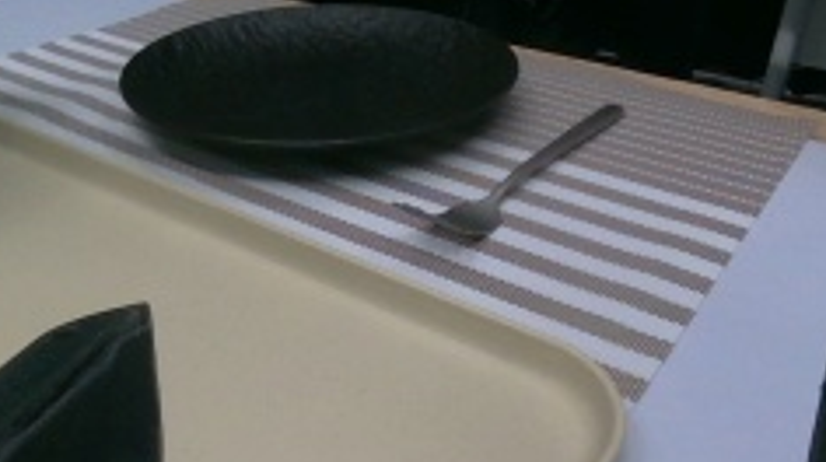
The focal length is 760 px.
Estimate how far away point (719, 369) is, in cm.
24.5
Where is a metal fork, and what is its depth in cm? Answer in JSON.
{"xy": [474, 218], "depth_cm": 31.6}
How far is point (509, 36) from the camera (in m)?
1.779
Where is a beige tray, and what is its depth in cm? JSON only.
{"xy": [397, 435], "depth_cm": 21.9}
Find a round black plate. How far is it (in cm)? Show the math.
Location: (334, 75)
Edges: (120, 90), (515, 64)
Apparent span = √((515 - 120)² + (90 - 64)²) = 396 px
Physical span ≈ 20.3 cm
Distance = focal length × physical span / apparent span = 760 × 20.3 / 396 = 39.0 cm
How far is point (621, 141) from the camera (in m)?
0.380
